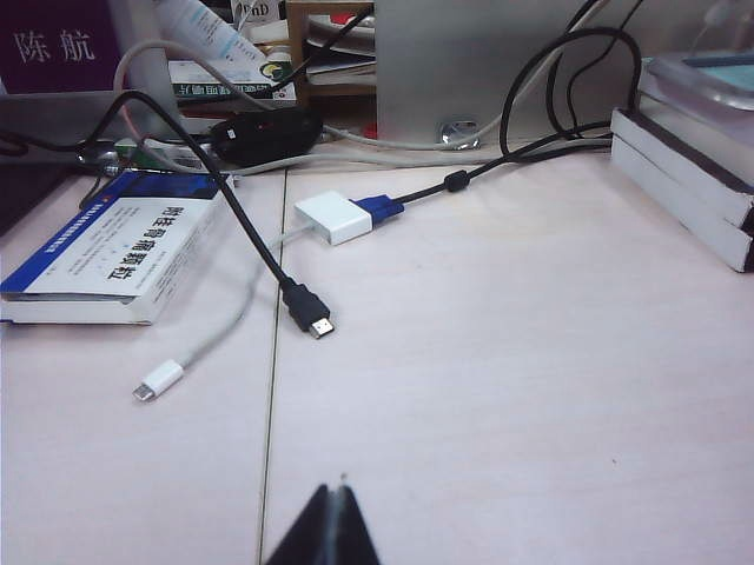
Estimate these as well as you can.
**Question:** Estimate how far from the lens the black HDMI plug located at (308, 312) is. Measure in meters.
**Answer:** 0.331 meters

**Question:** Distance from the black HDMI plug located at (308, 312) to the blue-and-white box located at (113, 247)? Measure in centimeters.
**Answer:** 15.5 centimeters

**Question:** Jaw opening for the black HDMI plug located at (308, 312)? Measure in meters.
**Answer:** 0.021 meters

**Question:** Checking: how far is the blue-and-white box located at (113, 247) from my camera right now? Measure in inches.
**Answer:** 14.8 inches

